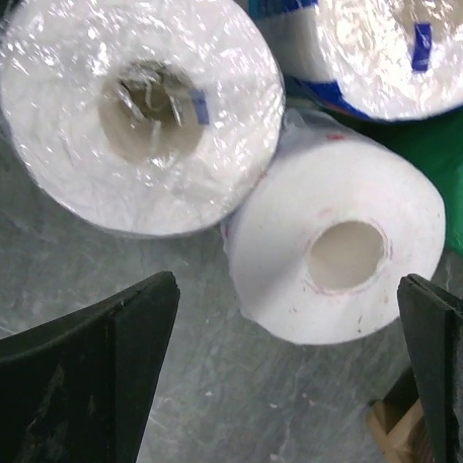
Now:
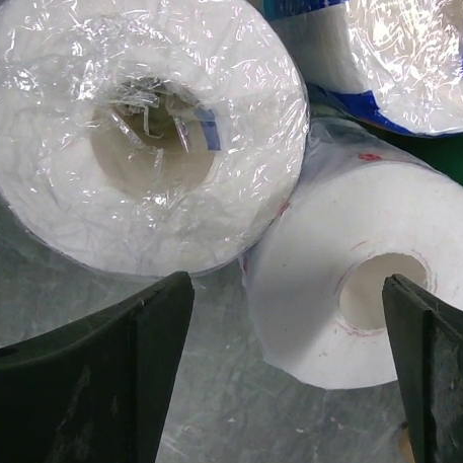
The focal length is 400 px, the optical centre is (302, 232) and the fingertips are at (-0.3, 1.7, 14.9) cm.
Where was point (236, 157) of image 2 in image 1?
[222, 131]
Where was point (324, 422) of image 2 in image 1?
[296, 398]
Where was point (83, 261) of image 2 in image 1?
[86, 218]
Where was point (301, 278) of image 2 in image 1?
[275, 239]
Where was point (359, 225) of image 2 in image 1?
[325, 194]
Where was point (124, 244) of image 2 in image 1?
[124, 201]
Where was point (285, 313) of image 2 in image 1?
[260, 270]
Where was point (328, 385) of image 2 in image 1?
[297, 339]
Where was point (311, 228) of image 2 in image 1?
[284, 195]
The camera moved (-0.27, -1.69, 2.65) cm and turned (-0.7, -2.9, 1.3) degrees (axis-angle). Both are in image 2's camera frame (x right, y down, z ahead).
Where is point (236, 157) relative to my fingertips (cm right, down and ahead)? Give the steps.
In image 1: (222, 131)
Lens distortion: small
With the camera's turn undone = (222, 131) rotated by (0.7, 2.9, -1.3) degrees = (240, 128)
Shift in y = 128 - 157 = -29 px
Pixels from centre = 128 - 232 = -104 px
Depth = (focal length * move down - pixels from centre * move ahead) / shift = (400 * (-1.69) - (-104) * 2.65) / (-29) = (-676 - (-275.6)) / (-29) = -400.4 / (-29) = 13.8 cm
Right of the camera = (x - centre x) * depth / focal length = (236 - 302) * 13.8 / 400 = -2.3 cm
Down from the camera = (y - centre y) * depth / focal length = (157 - 232) * 13.8 / 400 = -2.6 cm
Offset = (right, down, depth) - fingertips = (-2.3, -2.6, 13.8) - (-0.3, 1.7, 14.9) = (-2.0, -4.3, -1.1) cm
Between the fingers? no
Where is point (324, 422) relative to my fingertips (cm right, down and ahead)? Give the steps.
In image 1: (296, 398)
Lens distortion: small
With the camera's turn undone = (296, 398) rotated by (0.7, 2.9, -1.3) degrees = (320, 392)
Shift in y = 392 - 422 = -30 px
Pixels from centre = 392 - 232 = 160 px
Depth = (focal length * move down - pixels from centre * move ahead) / shift = (400 * (-1.69) - 160 * 2.65) / (-30) = (-676 - 424) / (-30) = -1100 / (-30) = 36.7 cm
Right of the camera: about 2.1 cm
Down from the camera: about 17.7 cm
Offset = (right, down, depth) - fingertips = (2.1, 17.7, 36.7) - (-0.3, 1.7, 14.9) = (2.4, 16.0, 21.8) cm
Between the fingers? no
